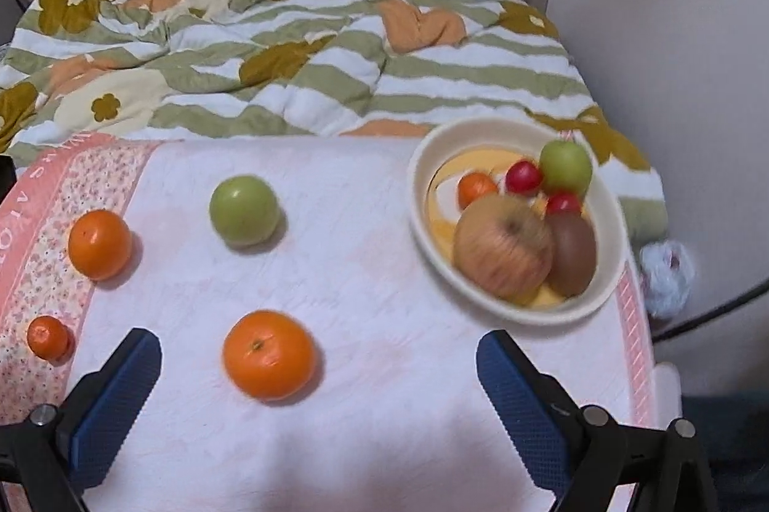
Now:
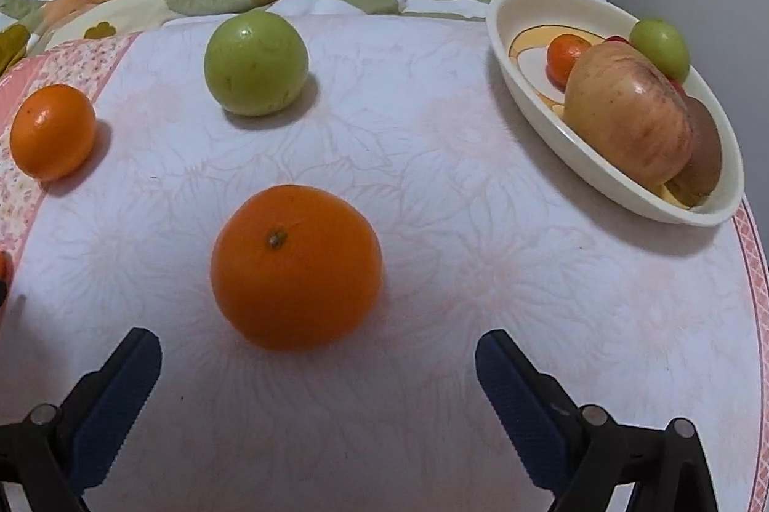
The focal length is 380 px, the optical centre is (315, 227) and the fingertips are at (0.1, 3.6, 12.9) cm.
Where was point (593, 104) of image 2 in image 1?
[464, 250]
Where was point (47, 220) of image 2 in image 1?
[99, 307]
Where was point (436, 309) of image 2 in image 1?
[352, 377]
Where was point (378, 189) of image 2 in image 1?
[322, 301]
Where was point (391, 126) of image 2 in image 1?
[335, 255]
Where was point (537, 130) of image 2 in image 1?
[431, 261]
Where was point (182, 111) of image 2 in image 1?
[192, 233]
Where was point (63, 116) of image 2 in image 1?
[109, 237]
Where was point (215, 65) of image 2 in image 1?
[216, 217]
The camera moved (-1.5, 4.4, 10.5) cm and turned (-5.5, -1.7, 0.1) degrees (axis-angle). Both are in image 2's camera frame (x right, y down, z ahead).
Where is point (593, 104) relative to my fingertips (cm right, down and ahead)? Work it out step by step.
Same point in image 1: (464, 250)
Lens distortion: too large to triangulate
Estimated depth ≈ 12.2 cm
Right of the camera ≈ 11.8 cm
Down from the camera ≈ -5.2 cm
From the fingertips = (right, down, depth) − fingertips = (11.8, -5.2, 12.2) − (0.1, 3.6, 12.9) = (11.7, -8.8, -0.7) cm
Between the fingers? no
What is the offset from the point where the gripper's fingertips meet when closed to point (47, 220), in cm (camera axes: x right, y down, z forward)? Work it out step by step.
Same point in image 1: (99, 307)
Lens distortion: too large to triangulate
Estimated depth ≈ 18.2 cm
Right of the camera ≈ -15.7 cm
Down from the camera ≈ -0.4 cm
From the fingertips = (right, down, depth) − fingertips = (-15.7, -0.4, 18.2) − (0.1, 3.6, 12.9) = (-15.8, -4.0, 5.3) cm
Between the fingers? no
